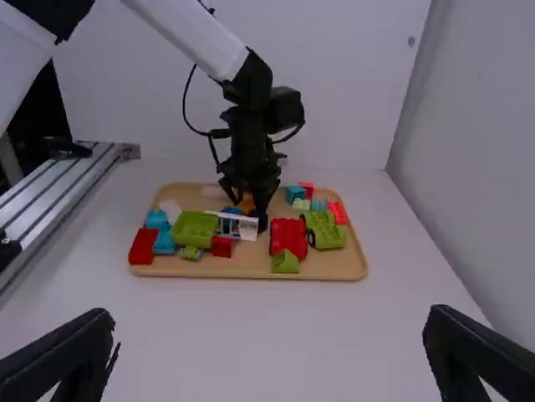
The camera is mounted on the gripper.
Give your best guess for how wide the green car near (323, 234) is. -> 0.066 m
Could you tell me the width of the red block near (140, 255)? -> 0.033 m
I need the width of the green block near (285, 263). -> 0.041 m
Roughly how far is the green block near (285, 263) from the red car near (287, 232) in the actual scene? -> 0.072 m
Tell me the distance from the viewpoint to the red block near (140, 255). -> 0.499 m
